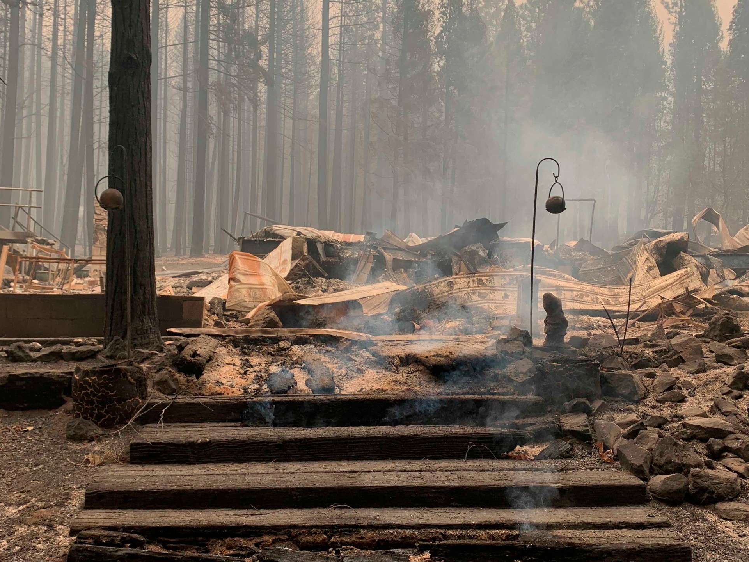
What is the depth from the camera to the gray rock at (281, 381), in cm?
480.5
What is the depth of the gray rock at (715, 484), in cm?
336.5
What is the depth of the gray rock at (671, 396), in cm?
449.2
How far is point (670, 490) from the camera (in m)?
3.38
